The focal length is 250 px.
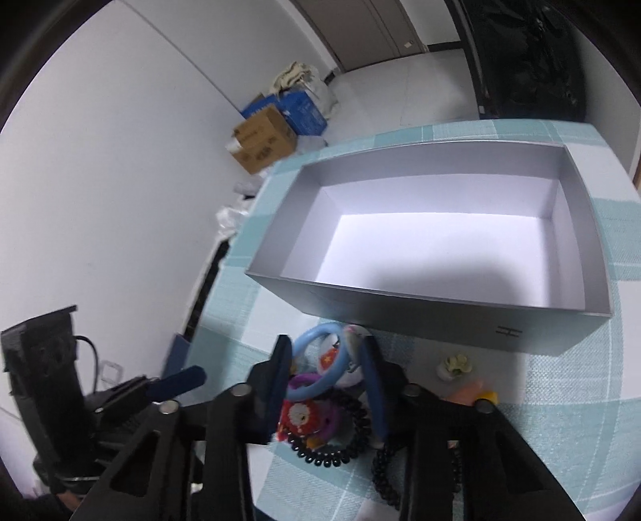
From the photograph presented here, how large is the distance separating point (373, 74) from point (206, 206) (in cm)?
166.6

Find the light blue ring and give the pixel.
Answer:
[321,366]

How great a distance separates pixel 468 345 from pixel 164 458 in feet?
0.463

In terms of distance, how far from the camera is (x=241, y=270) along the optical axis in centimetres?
25.2

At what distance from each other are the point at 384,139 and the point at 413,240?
0.506 ft

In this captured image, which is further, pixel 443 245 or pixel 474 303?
pixel 443 245

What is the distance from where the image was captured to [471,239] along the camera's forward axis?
0.142m

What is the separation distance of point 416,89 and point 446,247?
148.6 cm

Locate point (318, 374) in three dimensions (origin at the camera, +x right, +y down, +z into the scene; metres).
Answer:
(-0.005, 0.061, 0.148)

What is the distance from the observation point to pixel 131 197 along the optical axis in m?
0.692

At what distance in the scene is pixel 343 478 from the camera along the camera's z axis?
0.364 ft

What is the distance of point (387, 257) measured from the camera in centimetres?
17.2

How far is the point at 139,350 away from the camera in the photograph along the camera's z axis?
2.432 ft

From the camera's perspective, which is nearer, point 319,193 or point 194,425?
point 194,425

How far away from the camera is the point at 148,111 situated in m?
0.651

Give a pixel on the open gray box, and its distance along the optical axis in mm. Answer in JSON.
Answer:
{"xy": [441, 240], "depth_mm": 154}

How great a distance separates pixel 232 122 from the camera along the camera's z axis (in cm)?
103.4

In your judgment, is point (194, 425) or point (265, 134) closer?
point (194, 425)

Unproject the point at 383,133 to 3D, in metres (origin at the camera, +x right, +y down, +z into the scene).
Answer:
(0.068, -0.171, 0.252)
